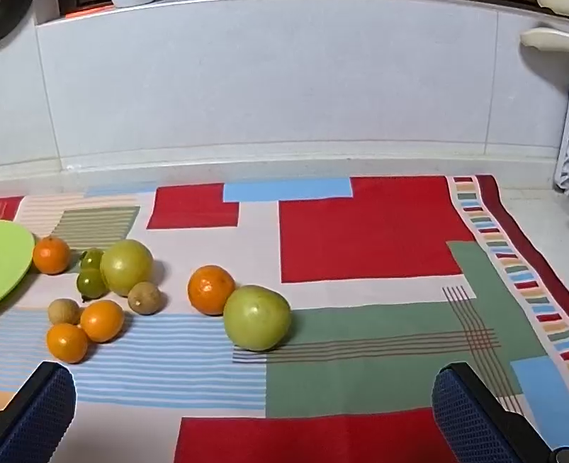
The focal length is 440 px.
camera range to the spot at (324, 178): 549mm
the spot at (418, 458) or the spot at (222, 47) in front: the spot at (418, 458)
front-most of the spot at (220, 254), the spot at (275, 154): the spot at (220, 254)
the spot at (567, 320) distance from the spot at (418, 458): 206mm
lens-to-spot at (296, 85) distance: 513mm
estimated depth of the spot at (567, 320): 331mm
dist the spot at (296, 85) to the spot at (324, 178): 122mm
